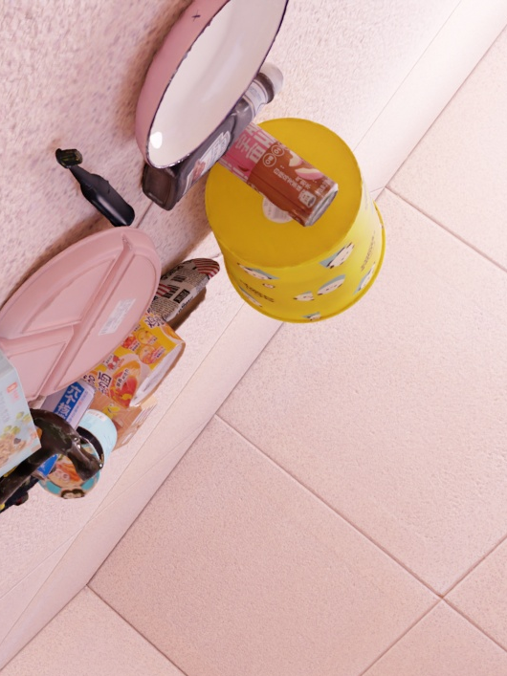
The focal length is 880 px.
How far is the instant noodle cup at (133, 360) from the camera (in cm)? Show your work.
Edges: (168, 324), (99, 395)
Physical size parallel to the image plane: about 12.0 cm
Size in the image = sqrt((168 - 99)^2 + (395 - 324)^2) = 99 px
Depth = focal length * physical size / size in the image = 880 * 12.0 / 99 = 106.7 cm
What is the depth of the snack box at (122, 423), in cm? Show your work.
Edges: (90, 404), (156, 404)
Physical size parallel to the image plane: about 10.5 cm
Size in the image = 156 - 90 = 66 px
Depth = focal length * physical size / size in the image = 880 * 10.5 / 66 = 140.0 cm
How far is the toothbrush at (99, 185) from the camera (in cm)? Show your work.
Edges: (57, 149), (131, 224)
Physical size parallel to the image plane: about 9.2 cm
Size in the image = sqrt((131 - 57)^2 + (224 - 149)^2) = 105 px
Depth = focal length * physical size / size in the image = 880 * 9.2 / 105 = 77.1 cm
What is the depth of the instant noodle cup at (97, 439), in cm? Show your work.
Edges: (108, 416), (57, 496)
Physical size parallel to the image plane: about 14.0 cm
Size in the image = sqrt((108 - 57)^2 + (496 - 416)^2) = 95 px
Depth = focal length * physical size / size in the image = 880 * 14.0 / 95 = 129.7 cm
